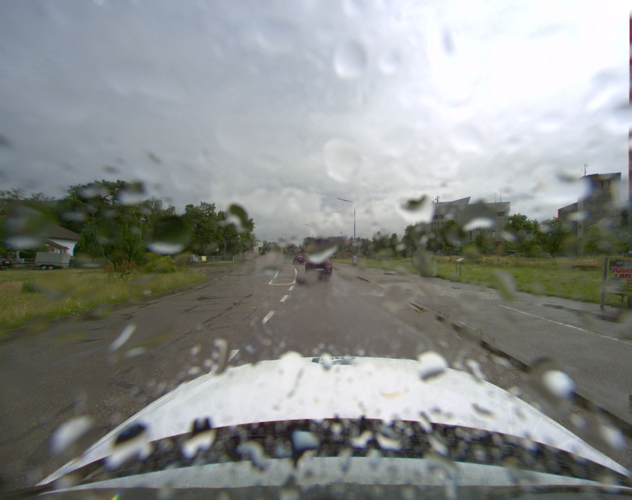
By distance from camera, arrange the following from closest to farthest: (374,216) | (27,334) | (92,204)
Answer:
1. (27,334)
2. (374,216)
3. (92,204)

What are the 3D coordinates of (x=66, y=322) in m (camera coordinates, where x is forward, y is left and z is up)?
(7.14, 6.27, -1.81)

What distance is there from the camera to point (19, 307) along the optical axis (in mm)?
7286

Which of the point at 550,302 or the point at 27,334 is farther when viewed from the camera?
the point at 550,302

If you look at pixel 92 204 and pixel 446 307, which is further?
pixel 92 204

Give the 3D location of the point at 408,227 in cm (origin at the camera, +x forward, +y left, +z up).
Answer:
(5018, -1760, 421)

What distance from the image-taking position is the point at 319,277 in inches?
662

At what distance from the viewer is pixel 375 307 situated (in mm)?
7492

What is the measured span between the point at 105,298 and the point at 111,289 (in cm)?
166

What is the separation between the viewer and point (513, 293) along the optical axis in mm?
8998

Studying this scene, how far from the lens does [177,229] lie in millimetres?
41551

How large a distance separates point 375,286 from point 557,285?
293 inches

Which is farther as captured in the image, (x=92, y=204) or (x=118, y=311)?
(x=92, y=204)

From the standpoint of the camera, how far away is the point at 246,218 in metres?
77.7

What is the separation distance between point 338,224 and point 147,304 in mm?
27492

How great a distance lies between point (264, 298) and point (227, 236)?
43514mm

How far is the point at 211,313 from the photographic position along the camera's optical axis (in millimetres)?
7393

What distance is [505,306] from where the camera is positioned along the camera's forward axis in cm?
639

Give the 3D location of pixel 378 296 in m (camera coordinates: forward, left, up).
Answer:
(9.39, -2.21, -1.63)

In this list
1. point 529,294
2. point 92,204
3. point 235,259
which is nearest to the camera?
point 529,294

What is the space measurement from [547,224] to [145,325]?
161 ft

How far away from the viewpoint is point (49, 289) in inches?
431

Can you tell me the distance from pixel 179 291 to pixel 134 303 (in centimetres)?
294
